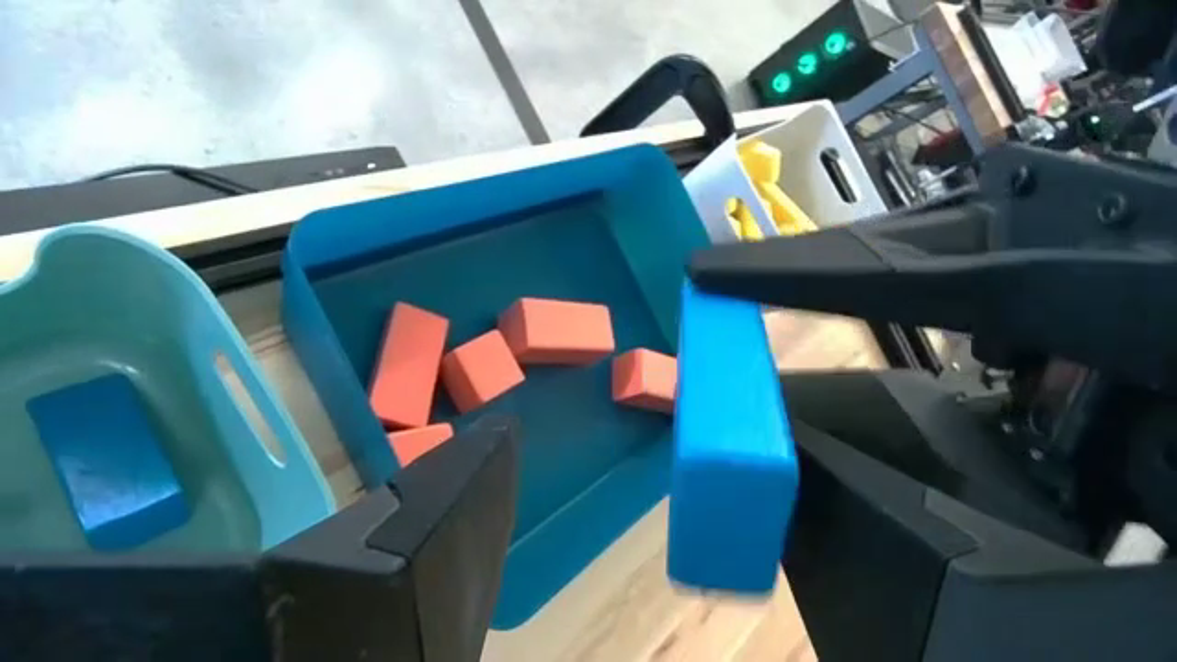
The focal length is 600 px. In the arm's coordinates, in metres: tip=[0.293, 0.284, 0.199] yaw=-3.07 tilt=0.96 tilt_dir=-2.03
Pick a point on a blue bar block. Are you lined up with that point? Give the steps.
Blue bar block: pixel (727, 440)
Where the gripper would land if lowered straight down: (647, 440)
Gap right in the picture ≈ -0.009 m, after correcting for the viewing angle (in raw pixels, the point is right of the landing spot)
Gap up in the picture ≈ -0.007 m
Picture right, in the arm's axes = (cos(yaw), sin(yaw)) = (cos(-3.07), sin(-3.07)) = (-0.997, -0.072)
Picture up, in the arm's axes = (-sin(yaw), cos(yaw)) = (0.072, -0.997)
Move = gap right × picture right + gap up × picture up = -0.009 × (-0.997, -0.072) + (-0.007) × (0.072, -0.997) = (0.008, 0.008) m
Goal = tip + move = (0.293, 0.284) + (0.008, 0.008) = (0.301, 0.292) m
Distance to move = √(0.008² + 0.008²) = 0.011 m
Lined up (within 0.02 m)? 0.011 < 0.02, so yes
